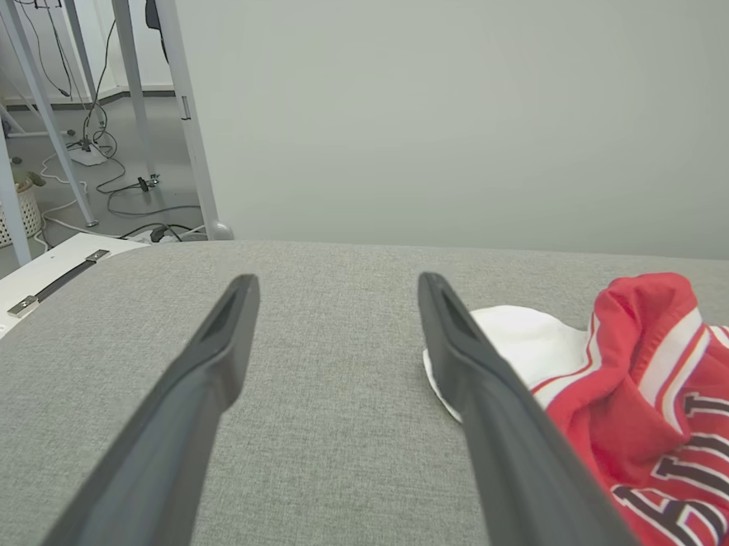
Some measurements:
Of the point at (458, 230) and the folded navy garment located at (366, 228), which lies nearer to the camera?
Not in this picture.
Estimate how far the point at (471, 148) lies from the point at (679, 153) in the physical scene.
255 millimetres.
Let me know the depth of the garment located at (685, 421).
203 millimetres.
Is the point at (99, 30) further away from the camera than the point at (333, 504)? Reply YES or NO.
YES.
